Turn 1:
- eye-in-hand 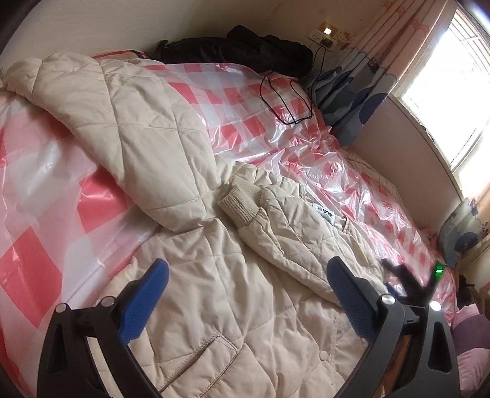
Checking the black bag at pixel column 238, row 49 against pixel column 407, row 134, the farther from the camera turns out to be pixel column 407, row 134.
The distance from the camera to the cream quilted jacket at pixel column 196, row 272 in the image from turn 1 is 18.8cm.
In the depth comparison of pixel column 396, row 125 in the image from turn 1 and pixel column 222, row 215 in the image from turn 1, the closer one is pixel column 222, row 215 in the image from turn 1.
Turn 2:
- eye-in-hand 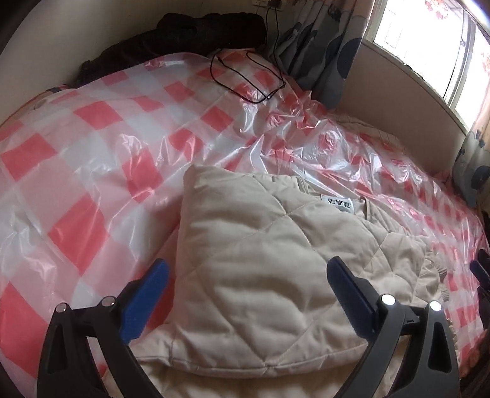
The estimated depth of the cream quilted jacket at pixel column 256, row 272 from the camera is 15.6cm.
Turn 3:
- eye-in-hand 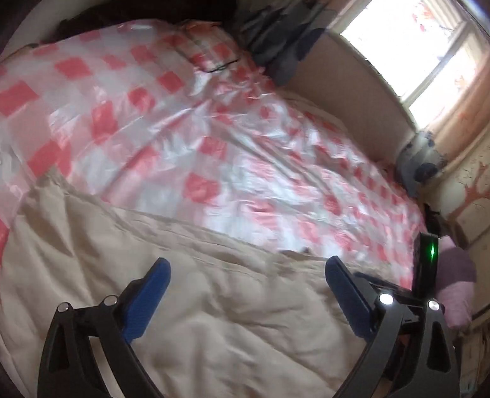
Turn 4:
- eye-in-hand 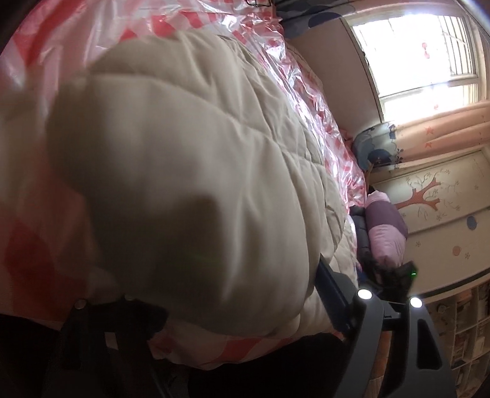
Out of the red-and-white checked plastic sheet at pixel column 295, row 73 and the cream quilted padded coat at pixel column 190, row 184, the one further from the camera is the red-and-white checked plastic sheet.
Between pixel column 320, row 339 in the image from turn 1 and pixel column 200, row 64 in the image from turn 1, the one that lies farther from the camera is pixel column 200, row 64 in the image from turn 1.
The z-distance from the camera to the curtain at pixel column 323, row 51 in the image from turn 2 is 55.5cm.
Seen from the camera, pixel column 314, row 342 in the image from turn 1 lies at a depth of 20.0cm.
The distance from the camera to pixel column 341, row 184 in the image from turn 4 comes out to 87.9cm.
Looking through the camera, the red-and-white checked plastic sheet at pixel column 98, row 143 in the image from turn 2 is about 16.6cm away.
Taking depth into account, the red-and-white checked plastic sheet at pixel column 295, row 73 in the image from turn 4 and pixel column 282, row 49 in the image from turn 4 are 12.8cm apart.
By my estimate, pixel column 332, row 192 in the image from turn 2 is 37.0cm from the camera.
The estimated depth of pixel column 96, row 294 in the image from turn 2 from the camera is 12.4cm.
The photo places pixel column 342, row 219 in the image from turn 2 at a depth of 21.4cm.
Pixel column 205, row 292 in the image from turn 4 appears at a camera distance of 7.1cm.
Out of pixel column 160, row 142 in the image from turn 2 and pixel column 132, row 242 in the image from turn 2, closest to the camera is pixel column 132, row 242 in the image from turn 2.
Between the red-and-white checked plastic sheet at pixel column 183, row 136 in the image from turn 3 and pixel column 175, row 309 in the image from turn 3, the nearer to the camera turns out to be pixel column 175, row 309 in the image from turn 3.
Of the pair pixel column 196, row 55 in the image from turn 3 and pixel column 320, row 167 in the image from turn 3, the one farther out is pixel column 320, row 167 in the image from turn 3.
